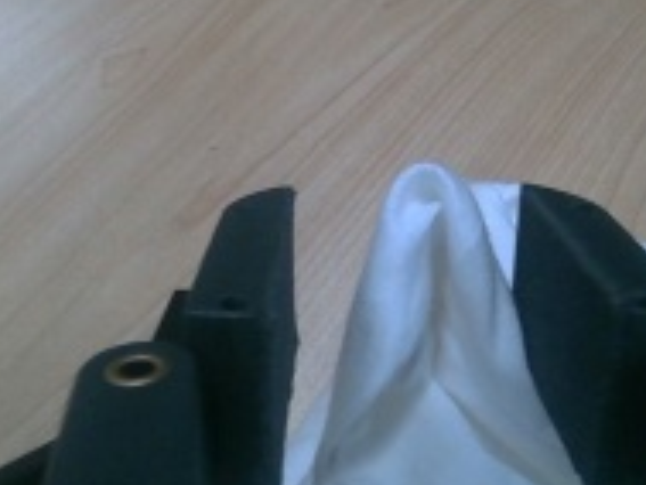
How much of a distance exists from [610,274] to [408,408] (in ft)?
0.28

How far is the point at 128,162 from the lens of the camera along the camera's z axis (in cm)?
21.6

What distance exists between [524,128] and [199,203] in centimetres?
10.3

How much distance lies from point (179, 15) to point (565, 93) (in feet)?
0.44

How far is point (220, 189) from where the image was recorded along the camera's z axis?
21.2 centimetres

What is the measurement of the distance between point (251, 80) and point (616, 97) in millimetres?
120

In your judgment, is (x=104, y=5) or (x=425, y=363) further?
(x=104, y=5)

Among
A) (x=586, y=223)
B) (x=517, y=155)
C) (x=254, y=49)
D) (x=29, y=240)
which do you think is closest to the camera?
(x=586, y=223)

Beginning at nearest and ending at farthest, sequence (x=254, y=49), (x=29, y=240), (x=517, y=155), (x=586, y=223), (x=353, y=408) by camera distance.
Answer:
1. (x=586, y=223)
2. (x=353, y=408)
3. (x=29, y=240)
4. (x=517, y=155)
5. (x=254, y=49)

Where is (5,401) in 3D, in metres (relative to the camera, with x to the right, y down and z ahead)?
(-0.074, 0.037, 0.174)

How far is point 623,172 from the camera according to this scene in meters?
0.22

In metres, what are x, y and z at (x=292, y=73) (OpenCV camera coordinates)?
(-0.010, -0.056, 0.240)

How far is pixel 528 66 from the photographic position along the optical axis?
246mm

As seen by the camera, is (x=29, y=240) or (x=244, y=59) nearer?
(x=29, y=240)

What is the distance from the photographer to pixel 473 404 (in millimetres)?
149

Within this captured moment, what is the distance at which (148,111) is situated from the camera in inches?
8.98

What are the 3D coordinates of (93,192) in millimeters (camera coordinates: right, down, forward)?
(-65, -14, 209)

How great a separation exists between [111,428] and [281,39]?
20.5cm

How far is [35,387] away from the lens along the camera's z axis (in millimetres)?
177

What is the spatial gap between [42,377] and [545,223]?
13.1 cm

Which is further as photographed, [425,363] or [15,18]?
[15,18]

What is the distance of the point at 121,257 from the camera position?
198 mm

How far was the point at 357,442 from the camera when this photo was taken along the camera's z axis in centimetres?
15.5
